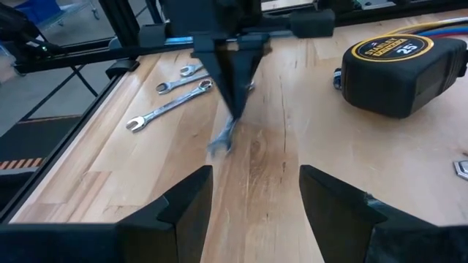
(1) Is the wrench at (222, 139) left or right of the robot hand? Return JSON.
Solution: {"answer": "left"}
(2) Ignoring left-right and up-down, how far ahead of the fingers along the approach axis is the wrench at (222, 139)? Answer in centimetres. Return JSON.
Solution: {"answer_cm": 13.3}
